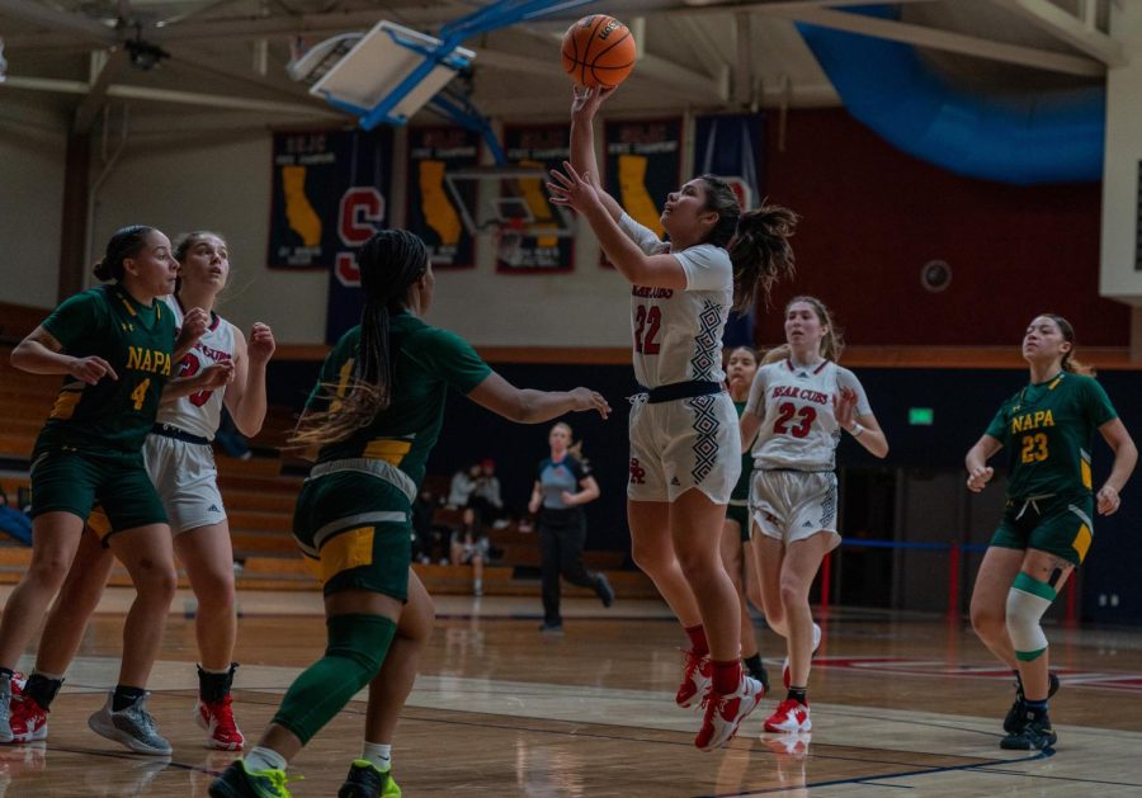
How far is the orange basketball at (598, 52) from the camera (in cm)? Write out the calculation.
Endpoints: (560, 52), (637, 52)
Actual span ≈ 29.8 cm
Apparent span = 637 - 560 = 77 px
Focal length ≈ 1540 px
Depth = focal length · actual span / apparent span = 1540 · 29.8 / 77 = 596.0 cm
